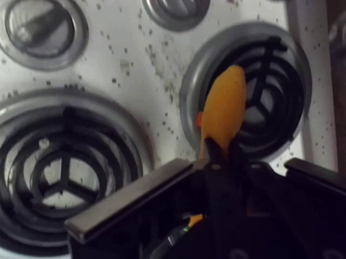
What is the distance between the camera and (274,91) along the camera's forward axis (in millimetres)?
234

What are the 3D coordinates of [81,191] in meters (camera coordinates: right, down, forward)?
(-0.068, 0.046, 0.198)

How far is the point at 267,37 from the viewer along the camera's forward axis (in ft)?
0.730

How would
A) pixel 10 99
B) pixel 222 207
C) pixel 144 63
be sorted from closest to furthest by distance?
pixel 222 207 → pixel 10 99 → pixel 144 63

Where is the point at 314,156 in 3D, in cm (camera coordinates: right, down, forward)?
(15.8, 3.1, 29.3)

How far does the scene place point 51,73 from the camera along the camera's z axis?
18.0cm

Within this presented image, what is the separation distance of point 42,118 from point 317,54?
25.3cm

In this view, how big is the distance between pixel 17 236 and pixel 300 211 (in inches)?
7.42

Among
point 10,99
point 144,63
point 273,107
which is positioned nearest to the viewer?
point 10,99

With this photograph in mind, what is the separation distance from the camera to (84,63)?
186 millimetres

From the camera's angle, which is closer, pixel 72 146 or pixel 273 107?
pixel 72 146

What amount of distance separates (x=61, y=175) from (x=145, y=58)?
105 millimetres

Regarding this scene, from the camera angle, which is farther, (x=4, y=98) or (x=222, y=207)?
(x=4, y=98)

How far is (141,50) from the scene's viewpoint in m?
0.198

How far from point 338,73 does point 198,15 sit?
165 mm

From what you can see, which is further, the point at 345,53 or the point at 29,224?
the point at 345,53

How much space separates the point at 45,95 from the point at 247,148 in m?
0.167

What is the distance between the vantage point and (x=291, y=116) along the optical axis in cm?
24.4

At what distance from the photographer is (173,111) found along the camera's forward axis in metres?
0.219

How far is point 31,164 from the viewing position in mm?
182

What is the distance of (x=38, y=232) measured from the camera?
0.631 feet

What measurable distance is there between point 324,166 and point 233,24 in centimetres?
19.8

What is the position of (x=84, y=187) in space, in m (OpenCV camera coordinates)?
(-0.067, 0.044, 0.202)
